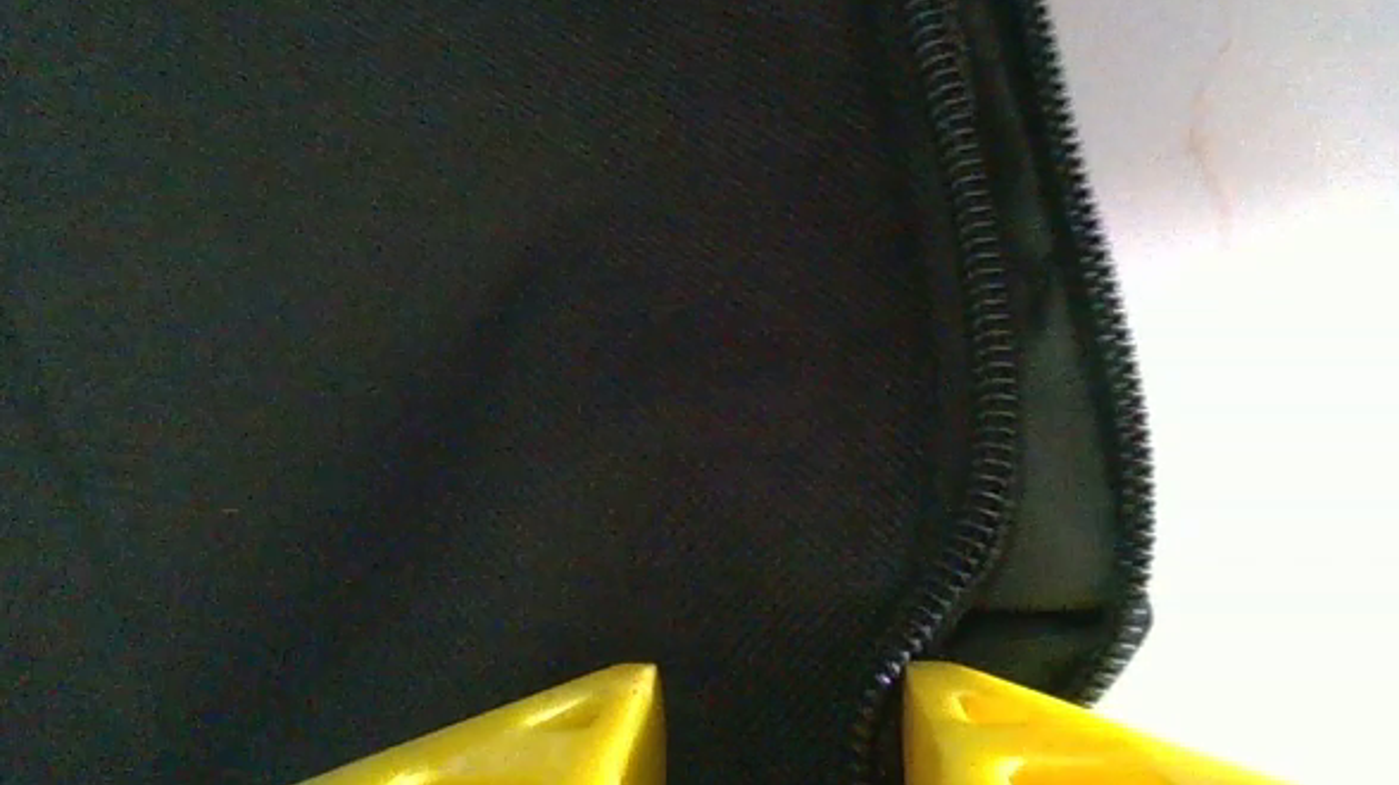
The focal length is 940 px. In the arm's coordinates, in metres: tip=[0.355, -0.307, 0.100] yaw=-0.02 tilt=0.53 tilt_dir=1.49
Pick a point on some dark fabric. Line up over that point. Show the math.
Dark fabric: at (484, 329)
Going straight down, the gripper lands at: (773, 676)
Offset right in the picture: about -0.041 m
Offset up in the picture: about 0.043 m
Picture right, in the arm's axes = (cos(yaw), sin(yaw)) = (cos(-0.02), sin(-0.02)) = (1.000, -0.020)
Picture up, in the arm's axes = (-sin(yaw), cos(yaw)) = (0.020, 1.000)
Move = offset right * picture right + offset up * picture up = -0.041 * (1.000, -0.020) + 0.043 * (0.020, 1.000) = (-0.040, 0.044) m
New position = tip + move = (0.355, -0.307) + (-0.040, 0.044) = (0.315, -0.263) m
Distance to move = sqrt((-0.040)^2 + 0.044^2) = 0.059 m
Lined up already (within 0.02 m)? 0.059 >= 0.02, so no
